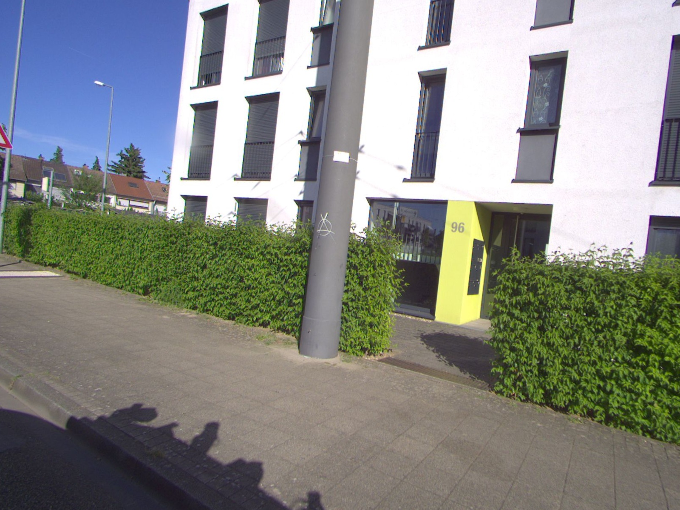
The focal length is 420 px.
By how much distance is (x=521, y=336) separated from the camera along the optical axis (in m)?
4.44

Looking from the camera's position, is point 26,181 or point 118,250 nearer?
point 118,250

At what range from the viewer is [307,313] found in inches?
215

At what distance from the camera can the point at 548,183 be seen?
7.52 metres

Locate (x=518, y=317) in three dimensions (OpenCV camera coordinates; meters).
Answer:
(1.97, 0.66, 4.49)

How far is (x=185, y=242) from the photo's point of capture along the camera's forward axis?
25.8ft

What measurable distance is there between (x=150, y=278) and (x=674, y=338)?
8.45m

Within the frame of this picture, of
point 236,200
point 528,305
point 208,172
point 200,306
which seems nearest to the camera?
point 528,305

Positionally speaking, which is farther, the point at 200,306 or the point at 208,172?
the point at 208,172

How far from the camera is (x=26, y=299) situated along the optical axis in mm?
7542

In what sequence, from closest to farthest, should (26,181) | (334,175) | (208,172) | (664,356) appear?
(664,356) → (334,175) → (208,172) → (26,181)

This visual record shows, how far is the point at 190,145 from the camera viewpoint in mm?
14216

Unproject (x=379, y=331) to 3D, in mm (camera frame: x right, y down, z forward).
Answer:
(560, 1038, 5843)

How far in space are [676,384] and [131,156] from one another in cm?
9214

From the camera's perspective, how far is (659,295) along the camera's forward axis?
12.3 feet

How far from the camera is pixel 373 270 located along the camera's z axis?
5.73 metres

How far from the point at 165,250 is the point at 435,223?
7.49 m

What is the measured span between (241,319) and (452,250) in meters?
4.38

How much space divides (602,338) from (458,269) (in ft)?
14.8

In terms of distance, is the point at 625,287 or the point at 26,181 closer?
the point at 625,287

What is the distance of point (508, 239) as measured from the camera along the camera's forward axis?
30.0 ft

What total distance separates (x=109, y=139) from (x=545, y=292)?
24363 mm

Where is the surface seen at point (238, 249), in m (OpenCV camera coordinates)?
(-1.67, -0.08, 7.05)
